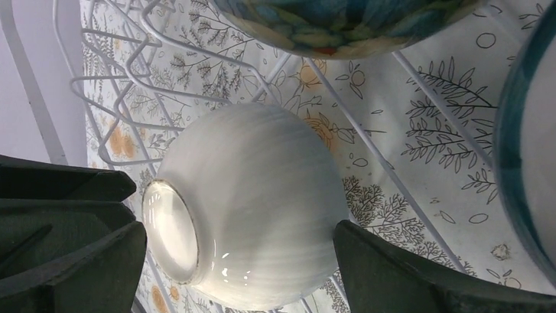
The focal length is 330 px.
Along the viewing direction, how far away is the white bowl located at (244,210), in cm? Number only.
Answer:
13.9
Looking at the picture, what's the actual width of the white bowl located at (244,210), in cm? Number only.
Answer:
8.9
